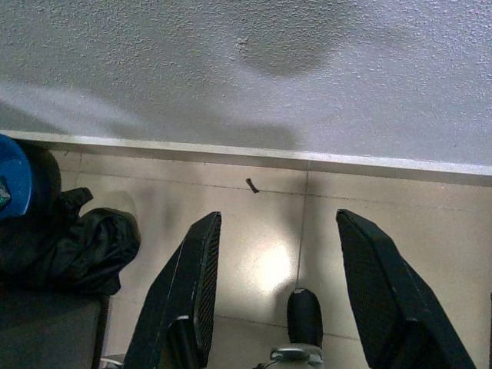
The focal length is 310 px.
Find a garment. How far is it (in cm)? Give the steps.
Location: (58, 250)
Edges: (67, 291), (71, 191)
Span in the image = √((71 - 67)² + (291 - 191)²) = 100 px
Physical span ≈ 23.4 cm
Distance from the camera = focal length × physical span / span in the image = 310 × 23.4 / 100 = 72.5 cm
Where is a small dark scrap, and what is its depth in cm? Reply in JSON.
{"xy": [255, 190], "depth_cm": 72.7}
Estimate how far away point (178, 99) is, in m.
0.430
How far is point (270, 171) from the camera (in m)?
0.728
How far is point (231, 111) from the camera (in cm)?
44.9
